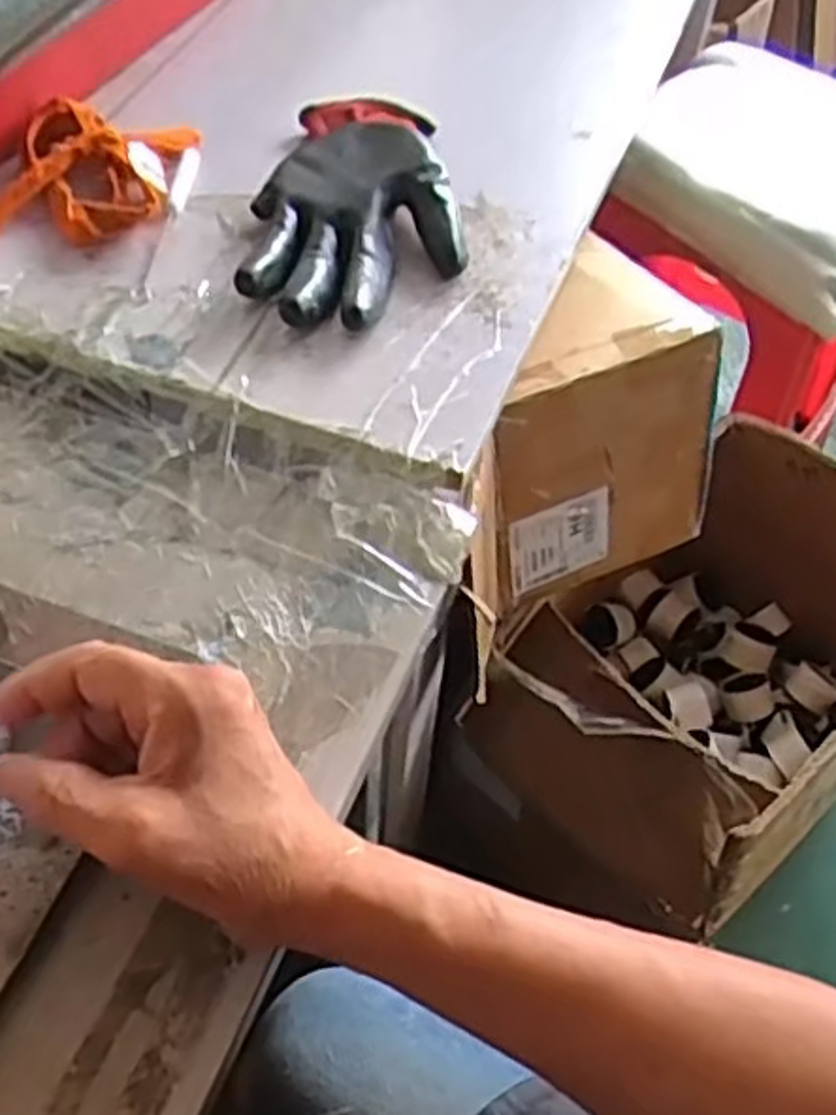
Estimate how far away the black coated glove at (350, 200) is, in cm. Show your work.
Edges: (353, 99), (353, 332)
True size ~ 13.5 cm
Size in pixels = 332 - 99 = 233 px
Focal length ~ 1060 px
Distance from the camera = focal length * true size / size in pixels = 1060 * 13.5 / 233 = 61.4 cm
